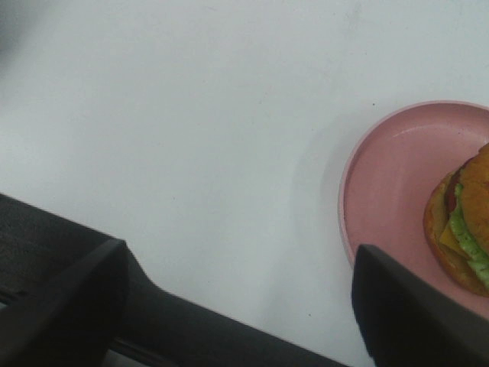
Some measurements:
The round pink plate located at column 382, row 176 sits 0.252 m from the gripper's fingertips.
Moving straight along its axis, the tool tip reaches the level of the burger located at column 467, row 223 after 0.131 m.
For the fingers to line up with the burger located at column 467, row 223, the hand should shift 0.157 m right.
